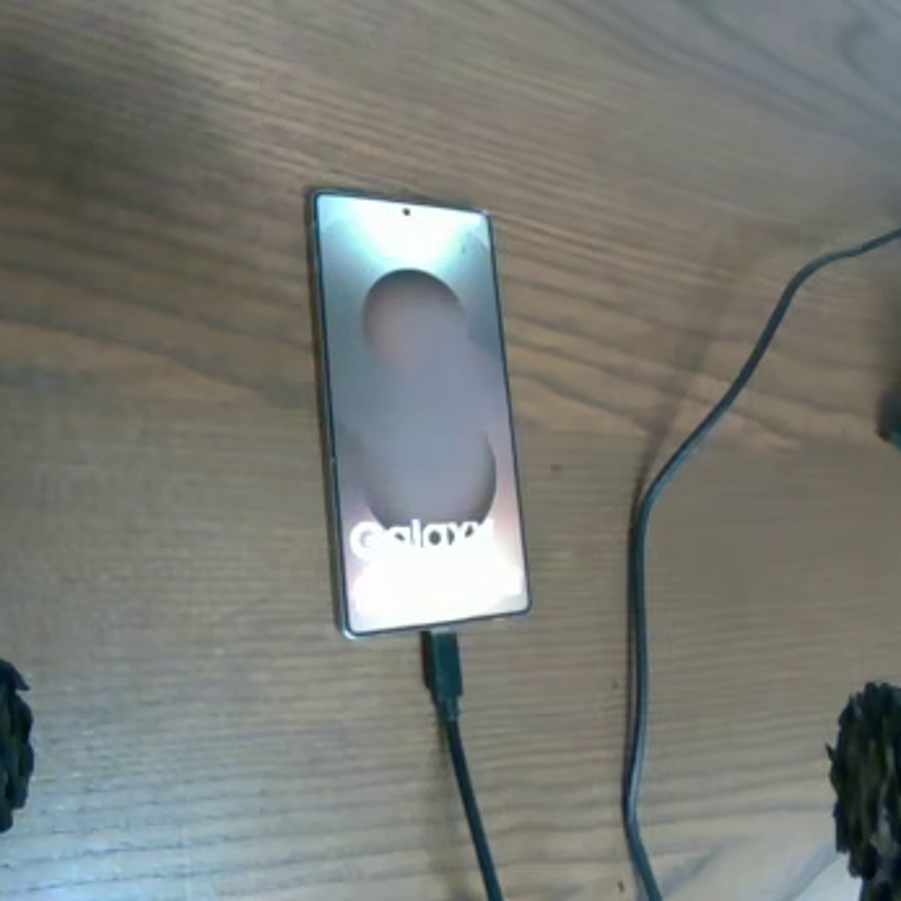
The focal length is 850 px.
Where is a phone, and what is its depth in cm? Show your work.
Location: (411, 344)
Edge pixels: (395, 201), (436, 625)
Apparent size = √((436 - 395)² + (625 - 201)²) = 426 px
Physical size ≈ 16.1 cm
Distance from the camera = focal length × physical size / apparent size = 850 × 16.1 / 426 = 32.1 cm
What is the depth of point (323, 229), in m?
0.311
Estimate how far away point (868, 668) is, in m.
0.427
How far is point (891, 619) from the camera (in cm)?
44.4
